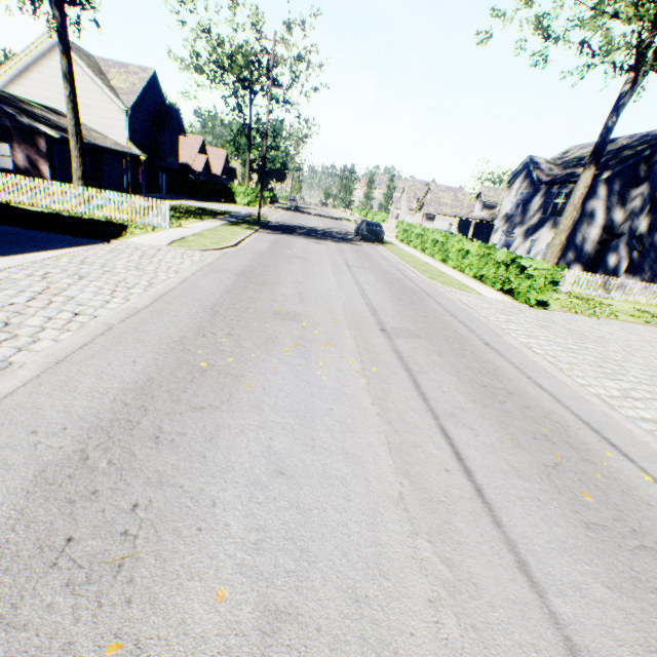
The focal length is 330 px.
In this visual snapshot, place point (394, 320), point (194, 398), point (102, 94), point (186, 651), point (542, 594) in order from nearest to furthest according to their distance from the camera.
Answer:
point (186, 651) → point (542, 594) → point (194, 398) → point (394, 320) → point (102, 94)

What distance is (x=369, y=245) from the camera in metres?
24.7

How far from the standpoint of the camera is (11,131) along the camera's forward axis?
20156 millimetres

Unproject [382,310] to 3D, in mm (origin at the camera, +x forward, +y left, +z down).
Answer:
(9438, -1548, -516)

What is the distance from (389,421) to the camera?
14.9 feet

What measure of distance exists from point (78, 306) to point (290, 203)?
194 feet

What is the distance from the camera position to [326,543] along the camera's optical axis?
9.09ft

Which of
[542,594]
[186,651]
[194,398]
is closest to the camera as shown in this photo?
[186,651]

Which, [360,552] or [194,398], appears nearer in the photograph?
[360,552]

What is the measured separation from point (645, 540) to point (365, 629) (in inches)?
126

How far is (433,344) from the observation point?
25.0 ft

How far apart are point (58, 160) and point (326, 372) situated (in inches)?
1055

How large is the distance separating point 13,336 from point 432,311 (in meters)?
9.58

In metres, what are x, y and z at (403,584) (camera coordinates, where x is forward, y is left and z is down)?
(2.57, -0.59, 2.01)

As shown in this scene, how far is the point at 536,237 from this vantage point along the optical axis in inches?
1087

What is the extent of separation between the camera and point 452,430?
15.0ft

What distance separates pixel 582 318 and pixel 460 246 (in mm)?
7879

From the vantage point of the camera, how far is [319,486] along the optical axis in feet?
10.9

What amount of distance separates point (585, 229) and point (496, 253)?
1417 cm

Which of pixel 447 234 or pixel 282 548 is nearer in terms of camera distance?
pixel 282 548

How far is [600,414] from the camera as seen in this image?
5746 mm

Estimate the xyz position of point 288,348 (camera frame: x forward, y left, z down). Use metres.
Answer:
(6.11, 0.74, 0.37)
